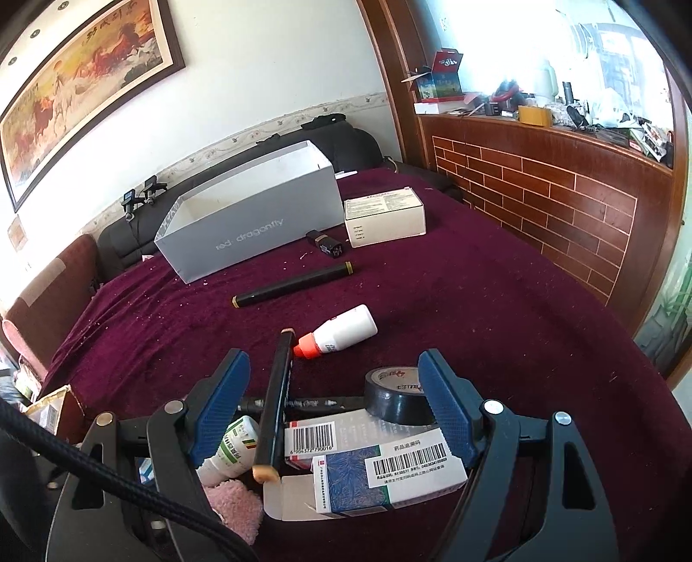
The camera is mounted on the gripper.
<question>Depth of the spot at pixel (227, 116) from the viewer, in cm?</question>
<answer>125.8 cm.</answer>
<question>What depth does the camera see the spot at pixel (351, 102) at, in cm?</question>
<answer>138.4 cm.</answer>
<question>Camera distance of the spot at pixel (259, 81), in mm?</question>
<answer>1191 mm.</answer>
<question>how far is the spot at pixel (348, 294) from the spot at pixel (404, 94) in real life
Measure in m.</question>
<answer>1.462 m.</answer>
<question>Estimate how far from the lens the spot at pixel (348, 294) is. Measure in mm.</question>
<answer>273 mm.</answer>
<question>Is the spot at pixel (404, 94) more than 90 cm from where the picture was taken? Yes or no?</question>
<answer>Yes.</answer>
